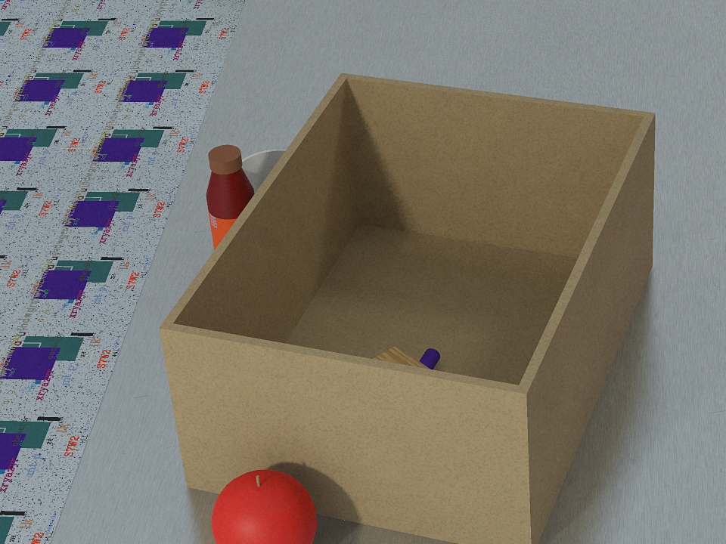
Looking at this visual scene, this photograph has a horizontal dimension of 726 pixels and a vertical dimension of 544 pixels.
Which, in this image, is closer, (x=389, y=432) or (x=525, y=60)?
(x=389, y=432)

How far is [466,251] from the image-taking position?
1.83m

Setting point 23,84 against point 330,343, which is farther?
point 23,84

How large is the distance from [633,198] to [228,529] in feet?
1.54

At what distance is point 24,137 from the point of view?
3.27m

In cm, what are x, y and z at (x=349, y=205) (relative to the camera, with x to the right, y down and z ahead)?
(-1.4, -6.5, 184.4)

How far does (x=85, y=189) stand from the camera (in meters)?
3.13

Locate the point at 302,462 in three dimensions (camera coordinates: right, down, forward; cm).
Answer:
(-4.9, 15.3, 153.0)

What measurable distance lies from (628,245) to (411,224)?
26.4cm

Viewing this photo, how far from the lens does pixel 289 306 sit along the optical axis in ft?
5.69

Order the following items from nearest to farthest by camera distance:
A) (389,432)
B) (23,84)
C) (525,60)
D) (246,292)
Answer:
1. (389,432)
2. (246,292)
3. (525,60)
4. (23,84)

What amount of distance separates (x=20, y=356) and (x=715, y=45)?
3.860ft

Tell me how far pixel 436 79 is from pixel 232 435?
68.2 centimetres

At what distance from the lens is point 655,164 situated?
1933 millimetres

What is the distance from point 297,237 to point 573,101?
0.45 m

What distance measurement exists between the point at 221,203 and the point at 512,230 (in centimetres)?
28.2

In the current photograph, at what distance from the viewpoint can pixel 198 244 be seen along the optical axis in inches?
74.02

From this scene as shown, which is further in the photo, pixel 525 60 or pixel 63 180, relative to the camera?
pixel 63 180

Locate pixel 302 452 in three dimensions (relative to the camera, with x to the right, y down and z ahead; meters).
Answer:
(-0.048, 0.144, 1.522)

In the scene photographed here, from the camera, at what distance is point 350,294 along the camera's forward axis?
1791 millimetres

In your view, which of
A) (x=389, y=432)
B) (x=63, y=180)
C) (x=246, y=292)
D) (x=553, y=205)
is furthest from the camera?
(x=63, y=180)

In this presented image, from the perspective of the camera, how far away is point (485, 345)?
1714 millimetres

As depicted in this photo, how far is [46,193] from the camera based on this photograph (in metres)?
3.13
